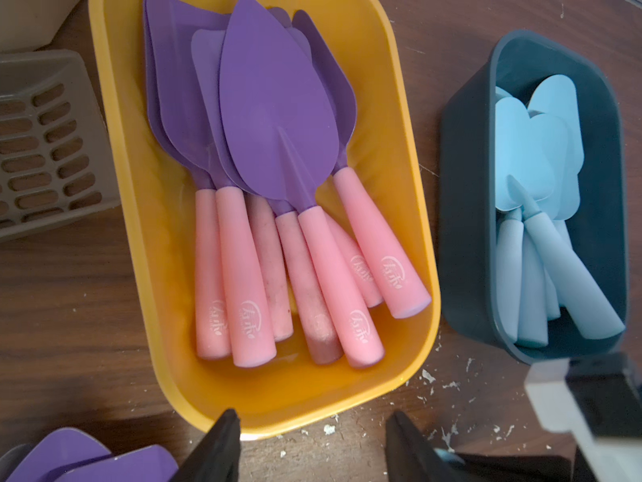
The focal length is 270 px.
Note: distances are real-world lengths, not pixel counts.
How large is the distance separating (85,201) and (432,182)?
28.3 cm

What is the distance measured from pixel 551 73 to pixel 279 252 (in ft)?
1.00

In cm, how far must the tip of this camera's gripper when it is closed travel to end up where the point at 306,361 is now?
9.7

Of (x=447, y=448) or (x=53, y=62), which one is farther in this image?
(x=447, y=448)

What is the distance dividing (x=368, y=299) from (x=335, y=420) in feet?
0.34

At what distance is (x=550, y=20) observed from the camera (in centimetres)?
37.2

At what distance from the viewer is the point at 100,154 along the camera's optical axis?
0.515 ft

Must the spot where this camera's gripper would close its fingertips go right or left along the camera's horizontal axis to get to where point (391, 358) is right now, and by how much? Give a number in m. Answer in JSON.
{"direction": "right", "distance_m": 0.048}

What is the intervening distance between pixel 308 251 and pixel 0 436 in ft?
0.67

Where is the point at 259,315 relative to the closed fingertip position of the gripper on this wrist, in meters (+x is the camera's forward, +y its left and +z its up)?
(0.063, 0.033, 0.012)

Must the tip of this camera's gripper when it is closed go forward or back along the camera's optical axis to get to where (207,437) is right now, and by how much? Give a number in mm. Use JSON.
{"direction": "back", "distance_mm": 19}

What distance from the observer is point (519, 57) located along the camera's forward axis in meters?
0.25

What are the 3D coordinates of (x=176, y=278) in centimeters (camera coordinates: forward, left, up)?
(16.1, 8.9, -2.2)

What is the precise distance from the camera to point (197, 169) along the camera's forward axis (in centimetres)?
17.4

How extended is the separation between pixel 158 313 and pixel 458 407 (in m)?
0.27

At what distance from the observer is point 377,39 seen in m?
0.19

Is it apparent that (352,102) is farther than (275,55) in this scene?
Yes

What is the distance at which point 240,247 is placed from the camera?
16.6 cm

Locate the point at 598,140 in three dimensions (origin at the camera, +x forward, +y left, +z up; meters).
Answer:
(0.287, -0.279, 0.094)

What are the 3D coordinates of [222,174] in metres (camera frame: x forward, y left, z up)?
(0.171, 0.063, 0.039)

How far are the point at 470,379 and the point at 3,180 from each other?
38.4cm

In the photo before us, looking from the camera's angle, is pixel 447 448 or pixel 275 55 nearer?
pixel 275 55

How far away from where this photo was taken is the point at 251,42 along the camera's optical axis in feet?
0.54

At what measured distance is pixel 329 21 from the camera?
0.20 m

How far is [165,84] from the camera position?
6.06 inches
